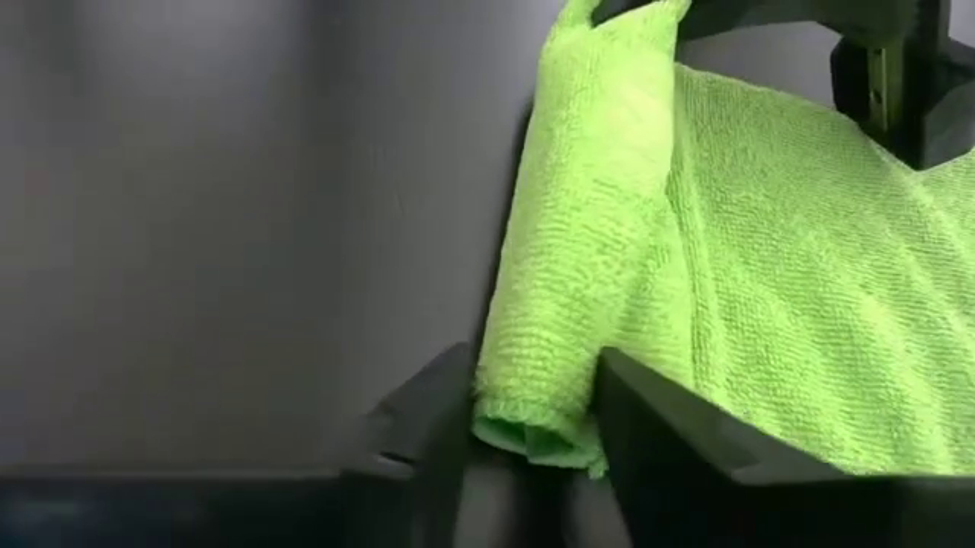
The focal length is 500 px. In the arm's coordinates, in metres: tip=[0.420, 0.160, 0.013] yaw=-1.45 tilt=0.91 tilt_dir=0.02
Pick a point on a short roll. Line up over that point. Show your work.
Short roll: pixel (572, 259)
Where the gripper would land: (537, 360)
Offset right in the image ≈ 0.007 m
Offset up in the image ≈ 0.020 m
Image right, in the arm's axes = (cos(yaw), sin(yaw)) = (cos(-1.45), sin(-1.45)) = (0.121, -0.993)
Image up, in the arm's axes = (-sin(yaw), cos(yaw)) = (0.993, 0.121)
Move = offset right * image right + offset up * image up = 0.007 * (0.121, -0.993) + 0.020 * (0.993, 0.121) = (0.021, -0.005) m
Goal = tip + move = (0.420, 0.160) + (0.021, -0.005) = (0.441, 0.155) m
Length of the move = sqrt(0.021^2 + (-0.005)^2) = 0.022 m
Lined up already (within 0.02 m)? 0.022 >= 0.02, so no
